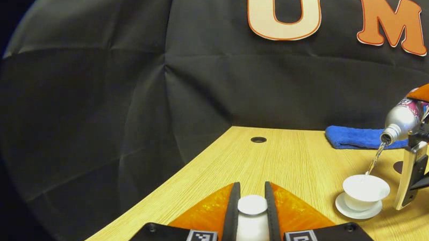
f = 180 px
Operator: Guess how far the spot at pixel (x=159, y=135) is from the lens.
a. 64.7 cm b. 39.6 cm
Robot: a
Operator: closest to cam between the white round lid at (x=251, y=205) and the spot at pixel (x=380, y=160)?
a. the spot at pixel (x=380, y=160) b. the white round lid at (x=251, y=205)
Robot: b
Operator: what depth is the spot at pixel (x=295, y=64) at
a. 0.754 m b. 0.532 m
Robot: b
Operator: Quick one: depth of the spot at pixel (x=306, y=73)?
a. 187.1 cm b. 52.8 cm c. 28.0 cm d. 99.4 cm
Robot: b
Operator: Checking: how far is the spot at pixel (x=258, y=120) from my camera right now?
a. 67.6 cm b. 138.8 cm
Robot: a
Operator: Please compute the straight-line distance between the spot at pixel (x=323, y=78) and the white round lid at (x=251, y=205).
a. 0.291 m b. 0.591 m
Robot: b
